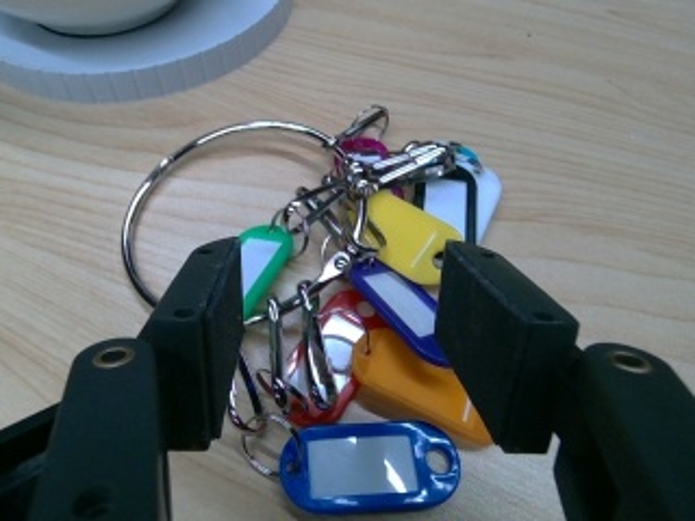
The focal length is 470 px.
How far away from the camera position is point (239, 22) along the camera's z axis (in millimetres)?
215

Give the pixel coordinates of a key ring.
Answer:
(203, 185)

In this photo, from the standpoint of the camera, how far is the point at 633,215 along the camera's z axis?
18.6 cm

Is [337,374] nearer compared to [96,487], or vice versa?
[96,487]

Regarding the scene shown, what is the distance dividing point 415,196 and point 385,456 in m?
0.09

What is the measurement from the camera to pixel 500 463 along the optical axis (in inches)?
5.25

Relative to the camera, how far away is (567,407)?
0.07 meters

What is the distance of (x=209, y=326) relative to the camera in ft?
0.24

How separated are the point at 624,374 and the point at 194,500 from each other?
0.11 meters

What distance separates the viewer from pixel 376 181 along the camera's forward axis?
165 millimetres

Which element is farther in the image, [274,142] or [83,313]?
[274,142]

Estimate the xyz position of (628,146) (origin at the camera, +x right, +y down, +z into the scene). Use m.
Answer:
(0.116, -0.047, 0.206)

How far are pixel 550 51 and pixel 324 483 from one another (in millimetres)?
225

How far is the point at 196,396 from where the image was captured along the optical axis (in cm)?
7.3

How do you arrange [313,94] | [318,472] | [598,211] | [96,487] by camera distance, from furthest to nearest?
[313,94]
[598,211]
[318,472]
[96,487]

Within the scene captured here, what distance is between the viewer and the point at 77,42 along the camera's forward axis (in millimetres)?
201

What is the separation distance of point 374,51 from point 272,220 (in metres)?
0.12

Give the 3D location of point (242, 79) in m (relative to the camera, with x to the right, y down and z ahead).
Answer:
(-0.049, -0.084, 0.214)
